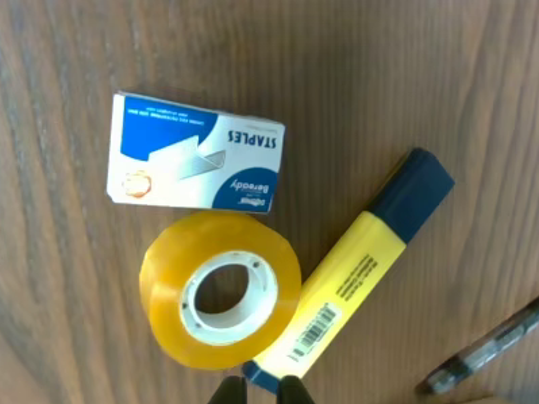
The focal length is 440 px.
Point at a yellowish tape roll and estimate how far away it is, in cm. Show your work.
Position in the image: (215, 241)
Opposite edges: (141, 290), (299, 290)
Apparent span = 299 - 141 = 158 px
Real span ≈ 5.5 cm
Depth = focal length × real span / apparent span = 440 × 5.5 / 158 = 15.3 cm
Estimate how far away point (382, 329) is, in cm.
21.3
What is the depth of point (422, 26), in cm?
16.7
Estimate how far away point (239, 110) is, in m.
0.148
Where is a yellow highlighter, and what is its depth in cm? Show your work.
Position in the image: (355, 264)
Opposite edges: (259, 384), (438, 161)
Apparent span = √((438 - 259)² + (384 - 161)²) = 286 px
Real span ≈ 11.4 cm
Depth = focal length × real span / apparent span = 440 × 11.4 / 286 = 17.5 cm
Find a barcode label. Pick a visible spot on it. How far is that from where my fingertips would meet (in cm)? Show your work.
Where the fingertips would meet: at (254, 398), depth ≈ 9.5 cm
Barcode label: at (328, 312), depth ≈ 17.4 cm
Ahead = object depth - fingertip depth = 17.4 - 9.5 = 7.9 cm
Right of the fingertips ≈ 2.9 cm
Down from the fingertips ≈ -0.6 cm
Total distance = √(ahead² + right² + down²) = √(7.9² + 2.9² + (-0.6)²) = 8.4 cm
